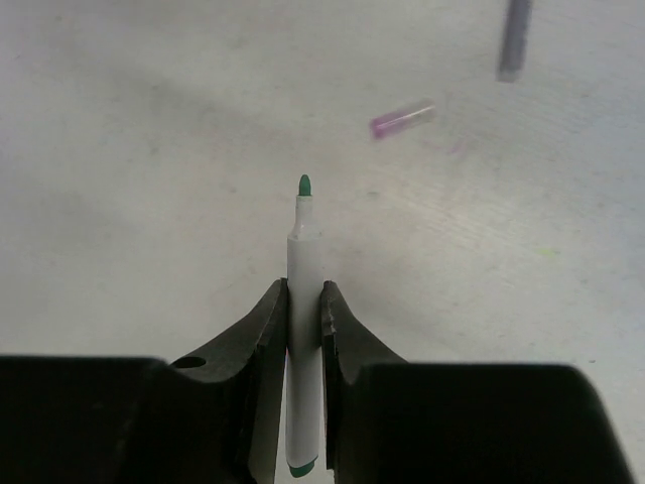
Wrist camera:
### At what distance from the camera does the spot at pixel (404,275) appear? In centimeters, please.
Roughly 25.9 cm from the viewpoint.

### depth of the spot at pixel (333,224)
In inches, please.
About 10.4 in.

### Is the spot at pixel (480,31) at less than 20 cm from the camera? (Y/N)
N

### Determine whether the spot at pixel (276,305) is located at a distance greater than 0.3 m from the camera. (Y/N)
N

